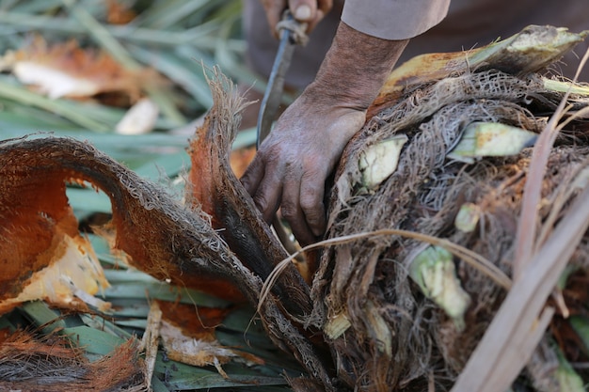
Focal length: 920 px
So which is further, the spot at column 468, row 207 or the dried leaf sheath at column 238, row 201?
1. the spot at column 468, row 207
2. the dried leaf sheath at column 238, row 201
2.

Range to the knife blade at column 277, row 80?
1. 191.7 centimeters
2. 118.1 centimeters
2.

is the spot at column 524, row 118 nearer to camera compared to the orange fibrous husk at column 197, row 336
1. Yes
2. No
1.

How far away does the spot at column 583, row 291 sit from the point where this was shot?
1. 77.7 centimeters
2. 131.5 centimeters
1.

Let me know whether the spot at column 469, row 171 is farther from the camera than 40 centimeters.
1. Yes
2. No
1.

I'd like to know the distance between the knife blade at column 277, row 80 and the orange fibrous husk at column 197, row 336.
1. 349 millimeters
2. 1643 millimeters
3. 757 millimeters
1.

